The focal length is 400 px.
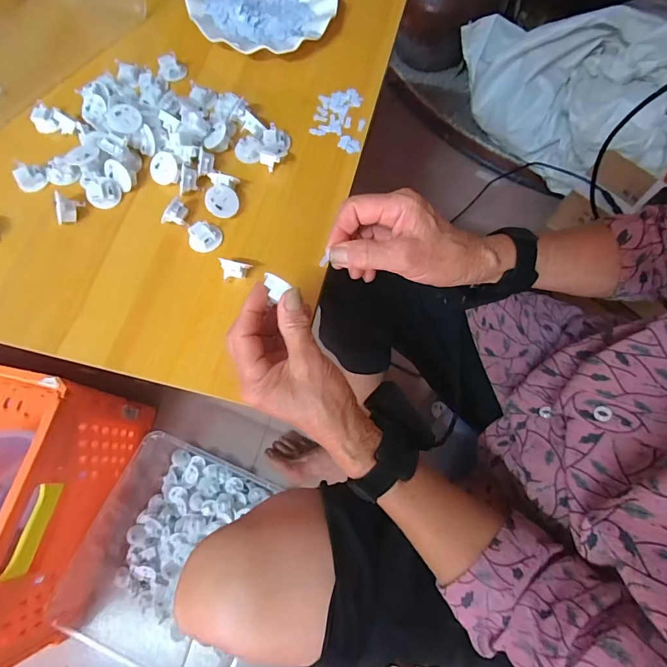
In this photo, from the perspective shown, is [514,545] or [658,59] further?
[658,59]

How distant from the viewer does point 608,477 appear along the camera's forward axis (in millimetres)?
305

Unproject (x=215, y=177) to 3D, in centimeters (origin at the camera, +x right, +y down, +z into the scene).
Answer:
(-11.9, -16.0, 41.6)

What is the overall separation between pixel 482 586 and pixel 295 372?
210mm

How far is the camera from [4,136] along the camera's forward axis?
471 millimetres

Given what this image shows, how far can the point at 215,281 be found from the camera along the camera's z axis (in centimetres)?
41.3

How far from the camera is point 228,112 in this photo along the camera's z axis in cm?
46.3

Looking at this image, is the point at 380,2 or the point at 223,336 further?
the point at 380,2

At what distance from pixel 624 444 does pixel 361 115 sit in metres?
0.43

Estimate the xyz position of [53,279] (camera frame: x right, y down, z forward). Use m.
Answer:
(-0.276, -0.054, 0.417)

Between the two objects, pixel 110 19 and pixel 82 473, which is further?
pixel 82 473

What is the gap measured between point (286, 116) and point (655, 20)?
0.81 metres

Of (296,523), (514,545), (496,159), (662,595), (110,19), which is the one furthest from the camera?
(496,159)

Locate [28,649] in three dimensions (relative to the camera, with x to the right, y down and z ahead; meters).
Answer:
(-0.437, 0.455, 0.630)

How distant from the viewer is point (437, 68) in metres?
1.07

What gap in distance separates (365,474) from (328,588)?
0.306ft

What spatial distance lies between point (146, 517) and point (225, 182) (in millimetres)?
642

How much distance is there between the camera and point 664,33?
0.73 metres

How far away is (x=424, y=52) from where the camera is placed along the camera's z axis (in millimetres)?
1010

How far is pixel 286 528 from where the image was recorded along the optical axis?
1.130ft

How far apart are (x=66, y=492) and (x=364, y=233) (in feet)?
2.01

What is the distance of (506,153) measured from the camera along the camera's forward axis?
96.9cm

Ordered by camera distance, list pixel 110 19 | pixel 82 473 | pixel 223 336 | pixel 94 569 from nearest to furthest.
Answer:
1. pixel 223 336
2. pixel 110 19
3. pixel 82 473
4. pixel 94 569
